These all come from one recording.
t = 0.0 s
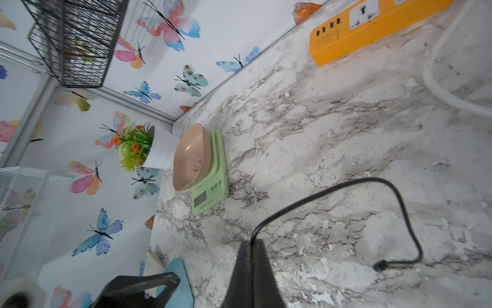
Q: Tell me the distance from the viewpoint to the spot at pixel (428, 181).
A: about 17.2 cm
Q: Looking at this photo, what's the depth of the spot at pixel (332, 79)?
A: about 27.9 cm
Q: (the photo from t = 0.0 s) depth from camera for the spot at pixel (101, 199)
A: about 60.3 cm
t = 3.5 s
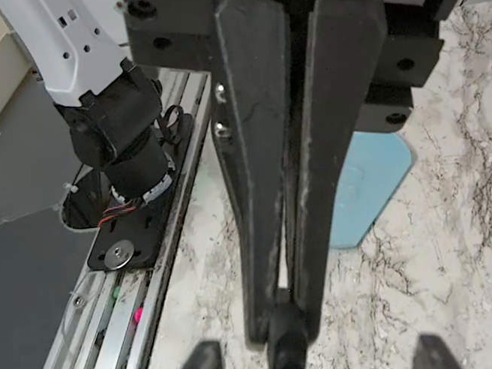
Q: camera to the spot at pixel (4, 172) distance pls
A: about 69.1 cm
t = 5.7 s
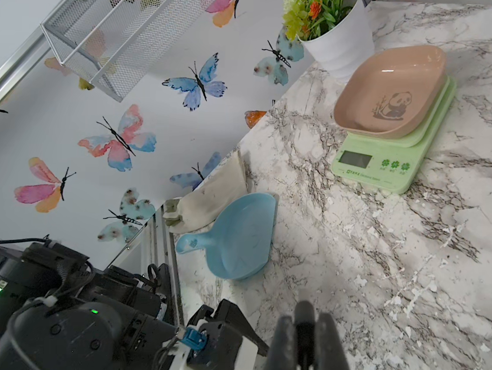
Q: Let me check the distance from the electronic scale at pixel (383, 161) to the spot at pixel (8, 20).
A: about 68.3 cm
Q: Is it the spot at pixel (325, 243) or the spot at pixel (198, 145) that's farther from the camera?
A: the spot at pixel (198, 145)
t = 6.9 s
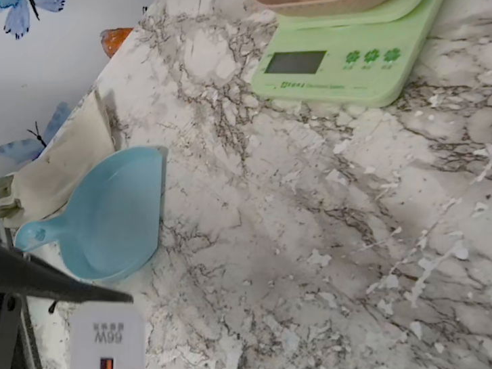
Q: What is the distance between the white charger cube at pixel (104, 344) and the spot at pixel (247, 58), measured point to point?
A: about 36.8 cm
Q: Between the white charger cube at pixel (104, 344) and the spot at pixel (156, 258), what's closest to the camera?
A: the white charger cube at pixel (104, 344)
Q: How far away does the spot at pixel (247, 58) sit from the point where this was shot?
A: about 48.0 cm
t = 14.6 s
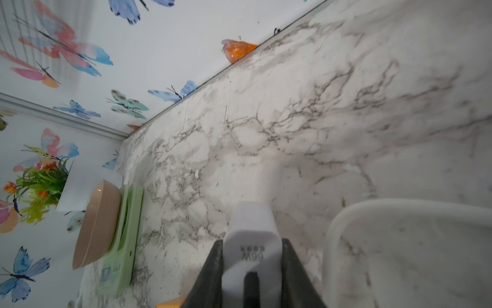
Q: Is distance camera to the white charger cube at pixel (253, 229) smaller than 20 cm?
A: yes
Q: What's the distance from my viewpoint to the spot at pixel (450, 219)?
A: about 8.2 cm
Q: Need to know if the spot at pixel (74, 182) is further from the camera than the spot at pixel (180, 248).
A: yes
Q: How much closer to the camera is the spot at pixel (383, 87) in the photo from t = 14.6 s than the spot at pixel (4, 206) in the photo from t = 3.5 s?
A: 53.3 cm
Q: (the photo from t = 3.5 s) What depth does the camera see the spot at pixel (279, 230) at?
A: about 10.6 cm
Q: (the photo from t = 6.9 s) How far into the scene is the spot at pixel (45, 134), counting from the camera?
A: about 72.3 cm
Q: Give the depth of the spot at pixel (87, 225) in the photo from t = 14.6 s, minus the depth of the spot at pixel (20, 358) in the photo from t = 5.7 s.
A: 16.1 cm
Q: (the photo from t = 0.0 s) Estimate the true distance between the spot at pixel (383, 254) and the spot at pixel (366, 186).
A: about 6.7 cm
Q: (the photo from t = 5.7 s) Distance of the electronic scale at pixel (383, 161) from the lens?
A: about 37.0 cm
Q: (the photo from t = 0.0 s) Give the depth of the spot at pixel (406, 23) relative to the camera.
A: about 21.8 cm
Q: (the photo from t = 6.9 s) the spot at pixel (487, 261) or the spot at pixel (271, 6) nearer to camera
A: the spot at pixel (487, 261)
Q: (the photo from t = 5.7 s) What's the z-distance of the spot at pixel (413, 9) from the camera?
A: about 52.0 cm
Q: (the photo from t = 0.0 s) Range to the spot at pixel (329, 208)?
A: about 23.0 cm
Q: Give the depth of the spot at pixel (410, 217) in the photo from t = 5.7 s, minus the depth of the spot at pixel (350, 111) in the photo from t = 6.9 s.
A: -5.3 cm
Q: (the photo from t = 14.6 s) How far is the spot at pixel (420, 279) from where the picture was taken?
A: about 8.3 cm
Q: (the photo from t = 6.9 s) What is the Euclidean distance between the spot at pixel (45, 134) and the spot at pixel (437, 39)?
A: about 58.7 cm
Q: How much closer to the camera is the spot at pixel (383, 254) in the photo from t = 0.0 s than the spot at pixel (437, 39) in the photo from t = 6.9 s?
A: 18.9 cm
